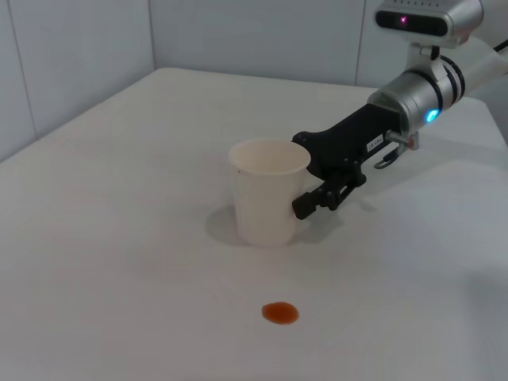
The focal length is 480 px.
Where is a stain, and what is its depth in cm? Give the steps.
Pixel: (279, 313)
Opposite edges: (262, 313), (298, 313)
Size in pixels = 298 − 262 = 36 px
Actual size ≈ 2.8 cm
Depth = focal length × actual size / size in pixels = 480 × 2.8 / 36 = 37.3 cm
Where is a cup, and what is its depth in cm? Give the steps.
Pixel: (269, 194)
Opposite edges: (269, 140), (269, 246)
Size in pixels = 246 − 140 = 106 px
Actual size ≈ 9.9 cm
Depth = focal length × actual size / size in pixels = 480 × 9.9 / 106 = 44.8 cm
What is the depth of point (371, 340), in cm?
34.5
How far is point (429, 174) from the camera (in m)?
0.586
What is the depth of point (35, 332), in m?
0.340
